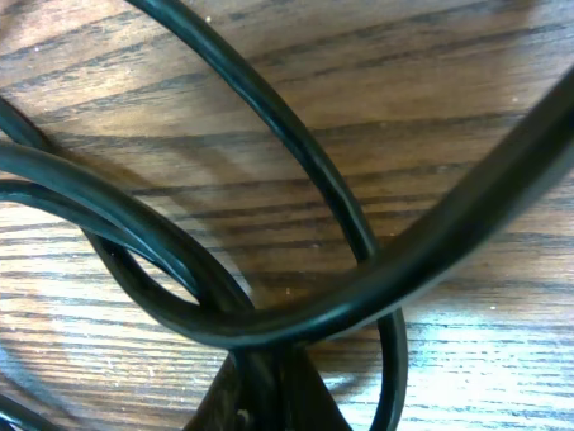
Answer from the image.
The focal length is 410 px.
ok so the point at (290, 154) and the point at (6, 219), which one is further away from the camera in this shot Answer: the point at (6, 219)
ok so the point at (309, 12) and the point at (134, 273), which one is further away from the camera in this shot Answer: the point at (134, 273)
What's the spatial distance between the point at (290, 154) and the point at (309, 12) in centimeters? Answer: roughly 2.5 cm
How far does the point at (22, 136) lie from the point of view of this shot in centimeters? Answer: roughly 8.9 cm
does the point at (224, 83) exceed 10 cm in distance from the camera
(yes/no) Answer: no
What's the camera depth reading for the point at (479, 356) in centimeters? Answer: roughly 8.5 cm
